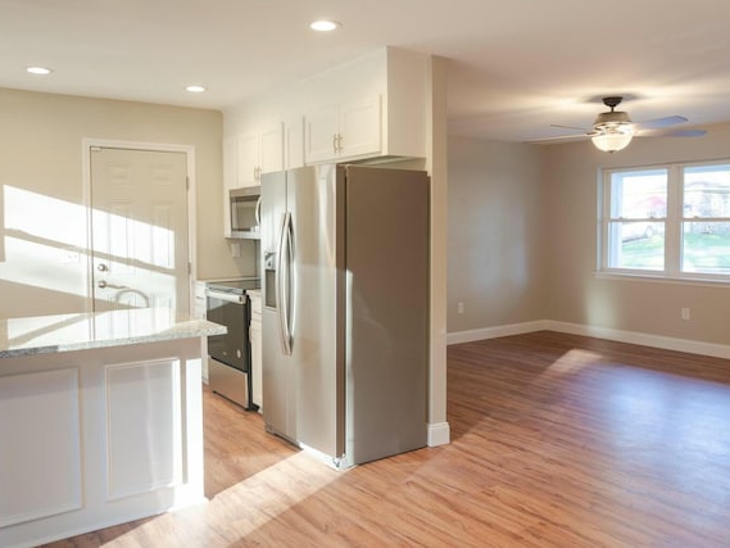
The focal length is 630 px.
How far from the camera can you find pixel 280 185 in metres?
3.86

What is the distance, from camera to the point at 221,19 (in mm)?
3122

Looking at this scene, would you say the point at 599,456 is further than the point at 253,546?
Yes

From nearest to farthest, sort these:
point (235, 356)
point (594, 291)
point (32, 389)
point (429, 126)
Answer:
point (32, 389), point (429, 126), point (235, 356), point (594, 291)

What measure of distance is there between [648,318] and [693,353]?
2.01 feet

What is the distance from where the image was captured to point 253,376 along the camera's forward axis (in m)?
4.58

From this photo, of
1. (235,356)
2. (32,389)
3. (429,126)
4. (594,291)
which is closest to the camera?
(32,389)

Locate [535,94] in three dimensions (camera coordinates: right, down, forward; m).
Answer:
(1.34, -1.42, 4.96)

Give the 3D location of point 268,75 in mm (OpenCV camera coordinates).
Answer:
(-659, -1362, 4279)

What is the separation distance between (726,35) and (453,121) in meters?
2.90

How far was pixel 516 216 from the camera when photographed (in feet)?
25.8

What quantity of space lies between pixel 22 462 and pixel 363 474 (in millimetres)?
1712

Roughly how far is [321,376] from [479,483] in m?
1.04

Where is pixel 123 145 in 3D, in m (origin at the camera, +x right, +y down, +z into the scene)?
(-1.94, -1.03, 5.02)

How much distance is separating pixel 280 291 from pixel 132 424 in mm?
1250

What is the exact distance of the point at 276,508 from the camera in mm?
3068

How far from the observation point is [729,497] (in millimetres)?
3220

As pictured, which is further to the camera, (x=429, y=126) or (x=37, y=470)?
(x=429, y=126)

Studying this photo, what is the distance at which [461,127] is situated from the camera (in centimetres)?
655

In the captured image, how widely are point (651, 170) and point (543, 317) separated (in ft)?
7.39

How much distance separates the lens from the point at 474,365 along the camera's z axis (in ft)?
20.5

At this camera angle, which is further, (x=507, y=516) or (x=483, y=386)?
(x=483, y=386)

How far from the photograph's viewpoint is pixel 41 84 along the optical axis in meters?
4.45
